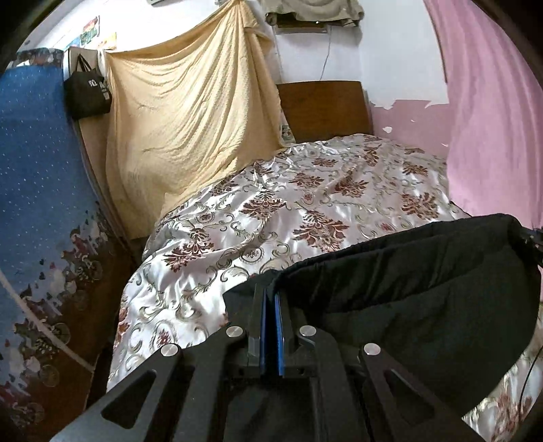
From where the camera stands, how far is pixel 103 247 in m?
0.797

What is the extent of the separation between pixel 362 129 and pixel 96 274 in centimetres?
200.9

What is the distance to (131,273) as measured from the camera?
1.014m

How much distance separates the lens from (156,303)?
40.1 centimetres

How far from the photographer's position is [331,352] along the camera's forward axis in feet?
0.202

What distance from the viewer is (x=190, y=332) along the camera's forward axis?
33.4cm

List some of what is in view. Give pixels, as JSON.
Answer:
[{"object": "floral bedspread", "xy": [272, 210]}, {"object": "large black padded garment", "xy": [407, 299]}]

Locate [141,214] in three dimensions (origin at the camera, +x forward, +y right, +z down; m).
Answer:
(1.057, -0.737, -0.129)

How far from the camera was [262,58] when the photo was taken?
1.089 metres

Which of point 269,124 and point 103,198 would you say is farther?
point 269,124

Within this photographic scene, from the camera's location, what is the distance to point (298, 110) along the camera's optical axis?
4.387 feet

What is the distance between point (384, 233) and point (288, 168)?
0.700 m

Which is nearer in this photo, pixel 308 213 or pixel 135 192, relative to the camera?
pixel 308 213

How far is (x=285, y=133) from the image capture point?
138.8cm

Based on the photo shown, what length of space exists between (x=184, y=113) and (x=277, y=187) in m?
0.750

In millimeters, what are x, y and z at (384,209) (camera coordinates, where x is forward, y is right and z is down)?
(595, 372, -85)

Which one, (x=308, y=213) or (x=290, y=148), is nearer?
(x=308, y=213)

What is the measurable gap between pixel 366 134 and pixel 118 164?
172.4cm
